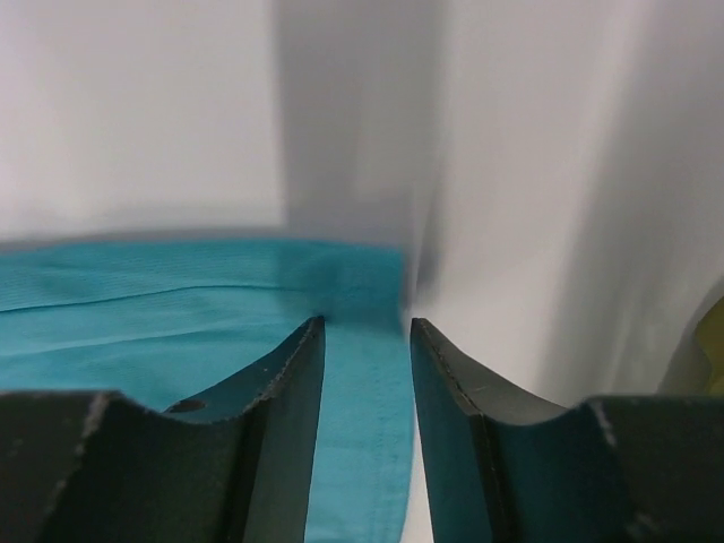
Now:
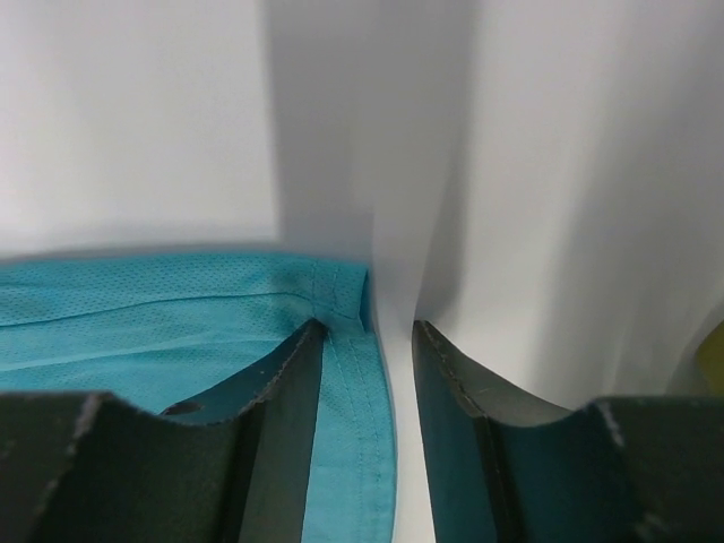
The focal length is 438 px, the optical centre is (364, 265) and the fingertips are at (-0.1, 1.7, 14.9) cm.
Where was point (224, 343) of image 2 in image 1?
[255, 325]
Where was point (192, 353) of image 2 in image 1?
[226, 334]
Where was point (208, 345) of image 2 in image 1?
[241, 327]
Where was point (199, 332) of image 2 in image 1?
[233, 316]
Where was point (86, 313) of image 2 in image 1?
[126, 296]
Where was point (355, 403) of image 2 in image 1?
[373, 384]
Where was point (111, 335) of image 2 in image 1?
[149, 318]
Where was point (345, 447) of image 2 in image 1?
[365, 428]
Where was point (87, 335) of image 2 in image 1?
[127, 317]
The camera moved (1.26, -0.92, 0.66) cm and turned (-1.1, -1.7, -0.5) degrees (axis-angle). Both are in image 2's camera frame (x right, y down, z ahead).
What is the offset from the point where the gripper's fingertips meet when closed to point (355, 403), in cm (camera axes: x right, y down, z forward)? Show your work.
In image 1: (373, 384)
Lens distortion: small
Without the rotation = (373, 384) rotated by (1.1, 1.7, 0.5) degrees = (385, 375)
Shift in x = 385 - 355 = 30 px
Pixels from centre = 385 - 364 = 21 px
Depth = (focal length * move right - pixels from centre * move ahead) / shift = (438 * 1.26 - 21 * 0.66) / 30 = (551.88 - 13.86) / 30 = 538.02 / 30 = 17.9 cm
Right of the camera = (x - centre x) * depth / focal length = (355 - 364) * 17.9 / 438 = -0.4 cm
Down from the camera = (y - centre y) * depth / focal length = (403 - 265) * 17.9 / 438 = 5.6 cm
Offset = (right, down, depth) - fingertips = (-0.4, 5.6, 17.9) - (-0.1, 1.7, 14.9) = (-0.3, 3.9, 3.0) cm
If I closed now, would that point be between the fingertips? no
